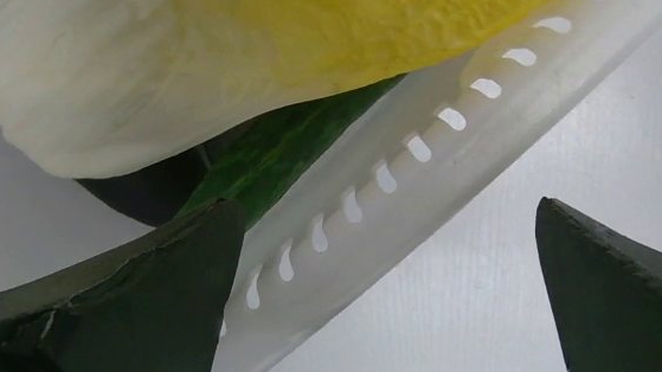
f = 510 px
Q1. How much do the fingers need to go left or right to get in line with the food located at [239, 12]?
A1. It's 0.041 meters to the left.

Q2. Tell me whether the tub located at [500, 94] is left or right of the end effector.
A2. My answer: right.

Q3. How far is the tub located at [500, 94] beyond where the jaws currently end, along the gripper axis?
A3. The tub located at [500, 94]: 0.013 meters.

